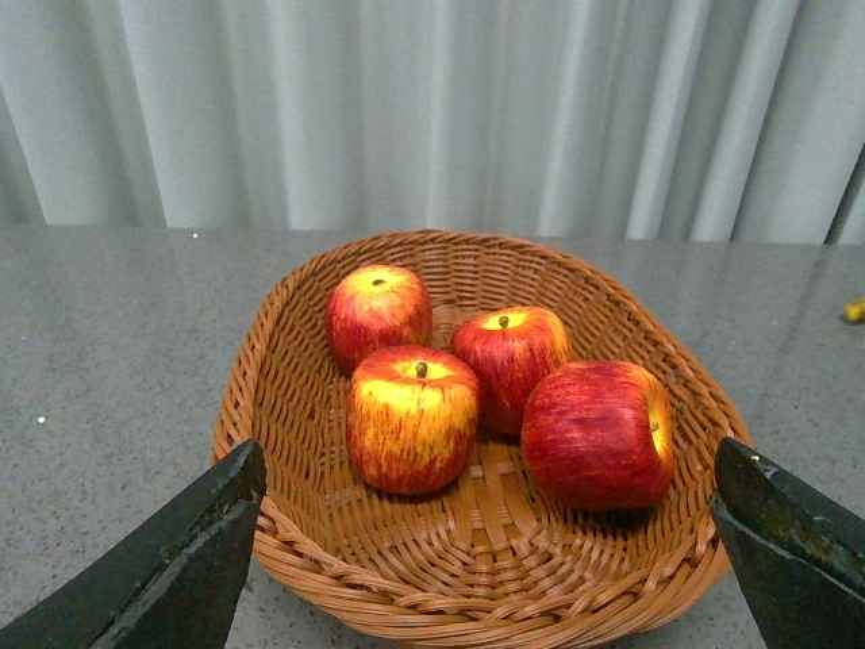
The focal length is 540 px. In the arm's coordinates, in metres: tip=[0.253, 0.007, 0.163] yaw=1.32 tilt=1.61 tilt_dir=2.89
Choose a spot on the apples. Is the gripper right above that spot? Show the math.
Apples: at (412, 419)
Where the gripper would land: below the image
Offset right in the image ≈ -0.015 m
Offset up in the image ≈ 0.117 m
Image right, in the arm's axes = (cos(yaw), sin(yaw)) = (cos(1.32), sin(1.32)) = (0.248, 0.969)
Image up, in the arm's axes = (-sin(yaw), cos(yaw)) = (-0.969, 0.248)
Move = offset right × image right + offset up × image up = -0.015 × (0.248, 0.969) + 0.117 × (-0.969, 0.248) = (-0.117, 0.014) m
Goal = tip + move = (0.253, 0.007) + (-0.117, 0.014) = (0.136, 0.021) m
Distance to move = √((-0.117)² + 0.014²) = 0.118 m
Lined up (within 0.02 m)? 0.118 ≥ 0.02, so no
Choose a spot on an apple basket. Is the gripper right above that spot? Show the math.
Apple basket: at (473, 244)
Where the gripper would land: below the image
Offset right in the image ≈ 0.028 m
Offset up in the image ≈ 0.349 m
Image right, in the arm's axes = (cos(yaw), sin(yaw)) = (cos(1.32), sin(1.32)) = (0.248, 0.969)
Image up, in the arm's axes = (-sin(yaw), cos(yaw)) = (-0.969, 0.248)
Move = offset right × image right + offset up × image up = 0.028 × (0.248, 0.969) + 0.349 × (-0.969, 0.248) = (-0.331, 0.114) m
Goal = tip + move = (0.253, 0.007) + (-0.331, 0.114) = (-0.078, 0.121) m
Distance to move = √((-0.331)² + 0.114²) = 0.350 m
Lined up (within 0.02 m)? 0.350 ≥ 0.02, so no
